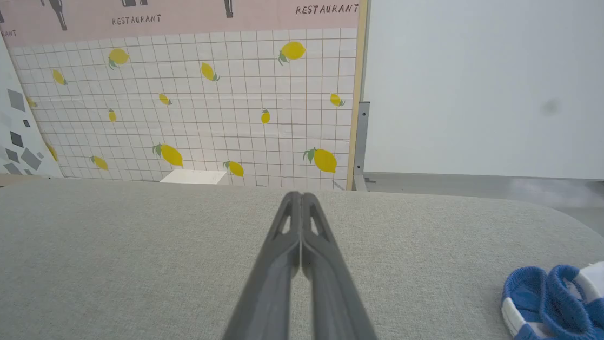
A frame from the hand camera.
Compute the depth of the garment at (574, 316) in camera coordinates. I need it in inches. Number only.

7.8

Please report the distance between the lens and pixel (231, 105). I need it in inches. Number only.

35.5

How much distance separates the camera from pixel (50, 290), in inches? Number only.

10.1

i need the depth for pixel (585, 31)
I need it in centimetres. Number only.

82.0

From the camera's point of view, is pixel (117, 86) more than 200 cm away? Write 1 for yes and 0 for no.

0

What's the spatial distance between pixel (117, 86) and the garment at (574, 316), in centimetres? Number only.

119.5

